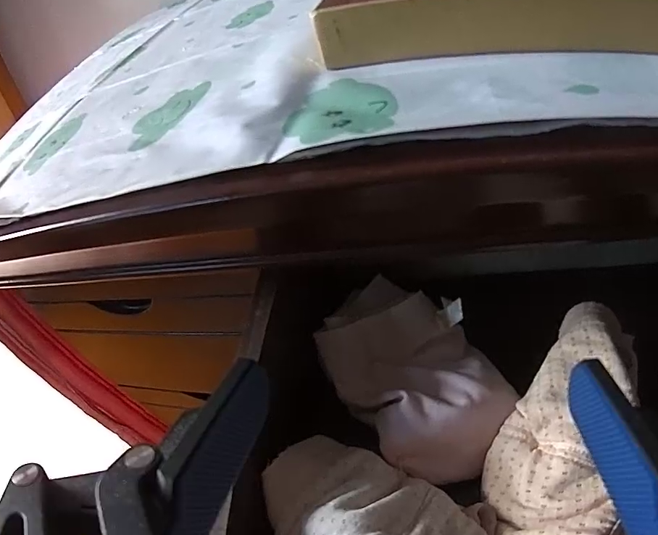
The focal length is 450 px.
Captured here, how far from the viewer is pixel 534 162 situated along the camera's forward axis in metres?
0.124

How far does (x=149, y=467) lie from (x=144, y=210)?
4.69 inches

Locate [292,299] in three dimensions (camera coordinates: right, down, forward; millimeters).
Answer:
(-19, 16, 226)

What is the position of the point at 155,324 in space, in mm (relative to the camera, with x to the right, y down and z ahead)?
(-143, 46, 342)

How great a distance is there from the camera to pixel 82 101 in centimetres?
32.7

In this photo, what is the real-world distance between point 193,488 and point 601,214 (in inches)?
5.79

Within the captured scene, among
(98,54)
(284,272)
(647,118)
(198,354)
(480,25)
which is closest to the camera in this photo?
(647,118)

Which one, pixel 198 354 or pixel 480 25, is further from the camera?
pixel 198 354

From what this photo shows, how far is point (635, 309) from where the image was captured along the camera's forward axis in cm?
22.1

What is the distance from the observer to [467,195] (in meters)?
0.138

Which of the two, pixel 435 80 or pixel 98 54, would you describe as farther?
pixel 98 54

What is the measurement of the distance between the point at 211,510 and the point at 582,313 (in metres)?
0.194

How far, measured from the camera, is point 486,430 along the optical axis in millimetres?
186

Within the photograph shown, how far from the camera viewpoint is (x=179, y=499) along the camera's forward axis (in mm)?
70

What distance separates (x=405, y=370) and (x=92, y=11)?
84.3 centimetres

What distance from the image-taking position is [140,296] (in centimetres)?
30.8

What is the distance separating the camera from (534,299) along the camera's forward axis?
0.812 feet

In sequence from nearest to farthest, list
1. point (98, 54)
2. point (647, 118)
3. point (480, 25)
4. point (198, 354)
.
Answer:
point (647, 118) < point (480, 25) < point (198, 354) < point (98, 54)

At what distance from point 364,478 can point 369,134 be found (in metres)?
0.136

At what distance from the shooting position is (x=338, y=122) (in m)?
0.156

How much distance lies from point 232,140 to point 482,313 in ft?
0.563

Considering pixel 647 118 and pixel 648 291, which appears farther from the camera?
pixel 648 291

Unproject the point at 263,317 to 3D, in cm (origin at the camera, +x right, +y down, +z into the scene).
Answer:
(-3.1, 2.3, 20.5)
